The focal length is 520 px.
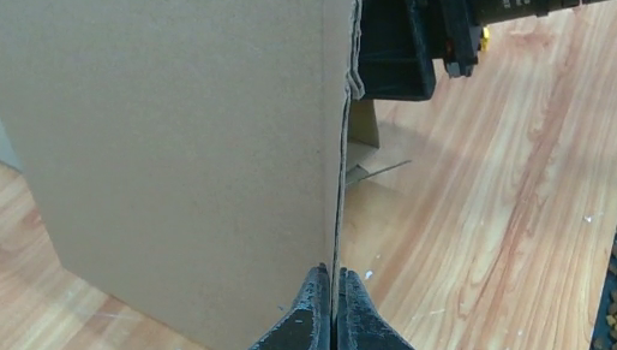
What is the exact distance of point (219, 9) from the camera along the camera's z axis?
0.146 meters

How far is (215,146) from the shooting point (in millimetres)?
178

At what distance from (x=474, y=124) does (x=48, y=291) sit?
0.332m

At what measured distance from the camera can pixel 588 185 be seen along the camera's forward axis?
373 mm

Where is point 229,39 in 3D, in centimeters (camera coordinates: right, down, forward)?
(-2.2, -3.7, 14.9)

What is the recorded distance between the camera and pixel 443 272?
32.5 centimetres

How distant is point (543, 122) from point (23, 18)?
37.3cm

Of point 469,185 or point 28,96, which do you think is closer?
point 28,96

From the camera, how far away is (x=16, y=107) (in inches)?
9.39

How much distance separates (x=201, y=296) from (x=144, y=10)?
0.140 meters

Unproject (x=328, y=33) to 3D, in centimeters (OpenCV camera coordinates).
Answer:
(0.5, -3.4, 12.9)

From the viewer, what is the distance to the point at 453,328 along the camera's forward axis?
0.977ft

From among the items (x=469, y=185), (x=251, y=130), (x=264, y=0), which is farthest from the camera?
(x=469, y=185)

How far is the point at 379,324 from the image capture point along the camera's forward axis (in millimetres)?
100

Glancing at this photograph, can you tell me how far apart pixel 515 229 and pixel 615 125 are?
0.154 m

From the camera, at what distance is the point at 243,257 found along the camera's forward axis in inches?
8.18

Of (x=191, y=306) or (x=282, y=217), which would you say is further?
(x=191, y=306)

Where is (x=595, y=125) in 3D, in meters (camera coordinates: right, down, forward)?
(0.238, -0.041, 0.418)

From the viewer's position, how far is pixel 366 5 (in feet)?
0.897

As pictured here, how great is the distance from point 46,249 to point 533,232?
1.072 feet

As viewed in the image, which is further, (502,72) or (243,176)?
(502,72)

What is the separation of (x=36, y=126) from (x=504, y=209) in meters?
0.290

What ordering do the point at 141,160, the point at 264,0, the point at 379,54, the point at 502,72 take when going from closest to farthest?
the point at 264,0, the point at 141,160, the point at 379,54, the point at 502,72
